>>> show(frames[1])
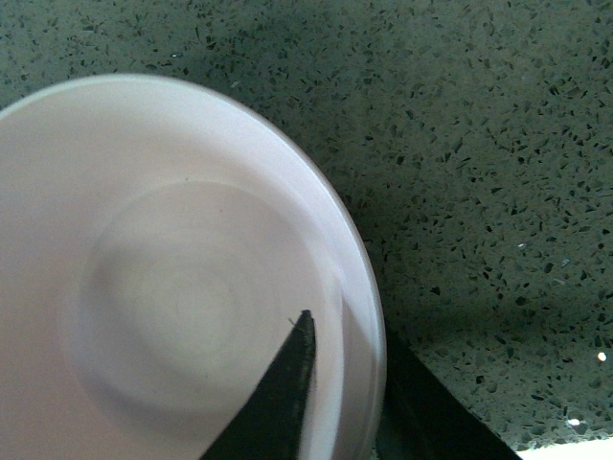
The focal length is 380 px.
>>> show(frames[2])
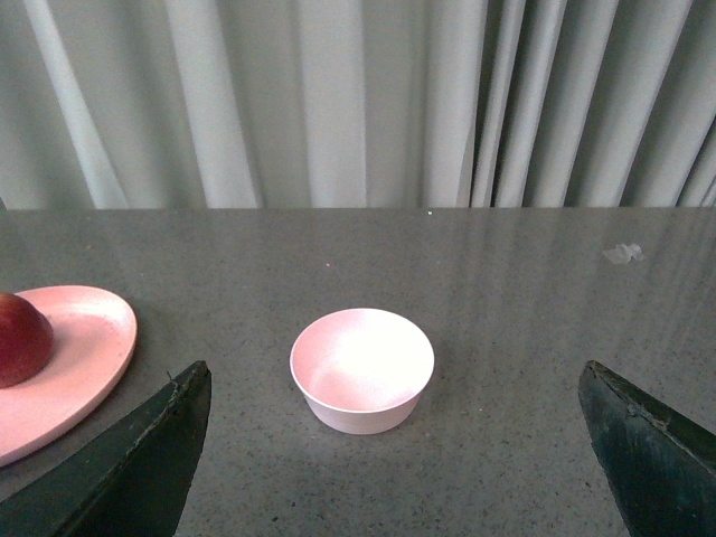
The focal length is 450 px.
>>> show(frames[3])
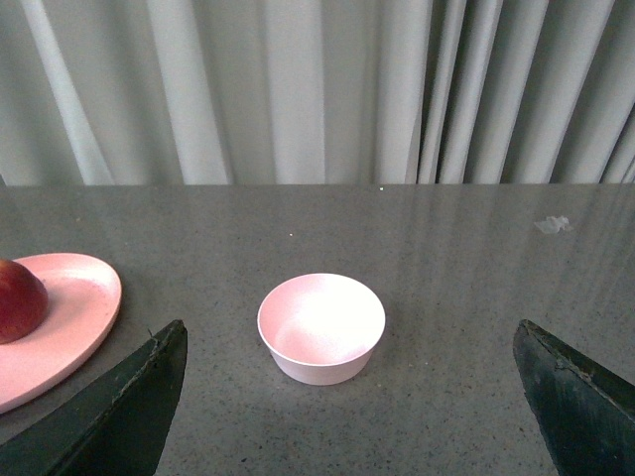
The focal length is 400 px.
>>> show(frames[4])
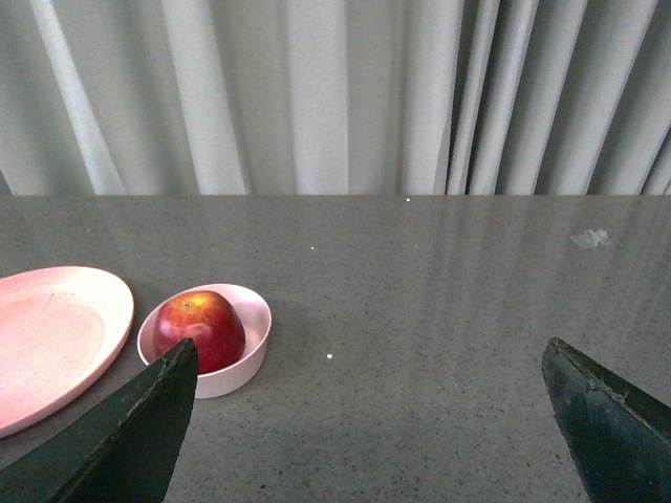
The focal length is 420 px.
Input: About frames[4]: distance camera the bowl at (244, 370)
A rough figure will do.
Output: I'd say 14 inches.
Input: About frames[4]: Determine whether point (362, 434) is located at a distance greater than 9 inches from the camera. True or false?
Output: True
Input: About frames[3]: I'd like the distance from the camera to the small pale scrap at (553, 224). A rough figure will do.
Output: I'd say 24 inches.
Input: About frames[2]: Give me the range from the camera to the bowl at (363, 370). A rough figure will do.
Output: It's about 17 inches away.
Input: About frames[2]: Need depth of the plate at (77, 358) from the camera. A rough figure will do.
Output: It's roughly 17 inches from the lens.
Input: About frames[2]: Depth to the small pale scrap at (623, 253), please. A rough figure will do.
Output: Maybe 24 inches.
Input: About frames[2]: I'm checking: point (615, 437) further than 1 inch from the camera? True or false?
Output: True
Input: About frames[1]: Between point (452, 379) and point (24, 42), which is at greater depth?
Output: Point (24, 42) is deeper.
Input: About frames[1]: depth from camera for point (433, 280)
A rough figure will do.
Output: 4 inches, roughly.
